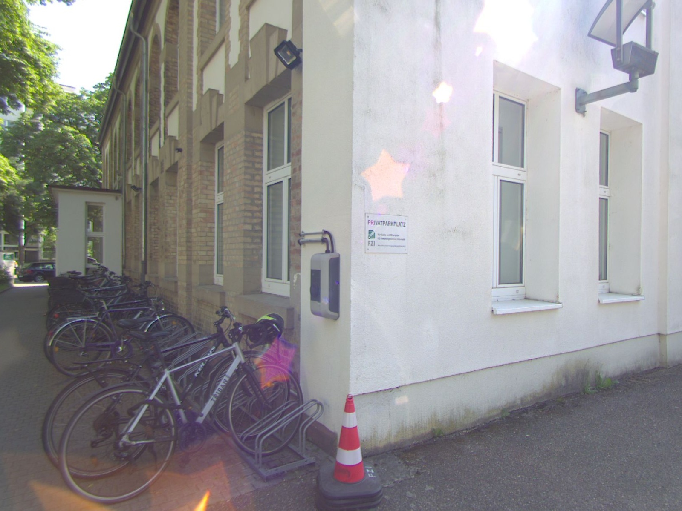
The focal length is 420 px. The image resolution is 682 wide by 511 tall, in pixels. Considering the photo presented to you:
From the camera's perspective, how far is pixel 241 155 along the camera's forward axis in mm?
5239

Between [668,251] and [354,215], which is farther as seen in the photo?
[668,251]

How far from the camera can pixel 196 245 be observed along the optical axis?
7.01 metres

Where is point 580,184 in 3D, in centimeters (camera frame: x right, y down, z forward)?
(277, -79, 481)

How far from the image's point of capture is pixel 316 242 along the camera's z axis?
3.39m

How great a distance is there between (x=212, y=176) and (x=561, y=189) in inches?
205

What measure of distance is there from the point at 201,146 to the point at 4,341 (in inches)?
187

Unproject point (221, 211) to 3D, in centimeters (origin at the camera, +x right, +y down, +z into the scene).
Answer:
(-162, -57, 571)

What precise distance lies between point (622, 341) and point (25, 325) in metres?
10.9

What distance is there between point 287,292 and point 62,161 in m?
35.9

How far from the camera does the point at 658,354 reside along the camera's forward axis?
5954 mm

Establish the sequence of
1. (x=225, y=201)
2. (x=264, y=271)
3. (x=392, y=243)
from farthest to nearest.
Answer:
(x=225, y=201) > (x=264, y=271) > (x=392, y=243)

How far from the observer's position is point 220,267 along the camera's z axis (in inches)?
229

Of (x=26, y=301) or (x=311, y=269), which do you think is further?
(x=26, y=301)

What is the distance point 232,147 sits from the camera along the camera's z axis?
5.32 m

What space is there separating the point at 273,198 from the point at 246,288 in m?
1.18

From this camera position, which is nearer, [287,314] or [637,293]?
[287,314]

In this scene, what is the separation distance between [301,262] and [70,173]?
33031 mm

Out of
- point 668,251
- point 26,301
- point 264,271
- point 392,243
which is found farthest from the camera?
point 26,301

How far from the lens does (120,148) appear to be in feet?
50.5

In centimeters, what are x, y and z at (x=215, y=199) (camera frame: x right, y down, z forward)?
(-211, -90, 707)

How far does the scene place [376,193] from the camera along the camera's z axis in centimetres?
315

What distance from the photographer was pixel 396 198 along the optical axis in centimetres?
327
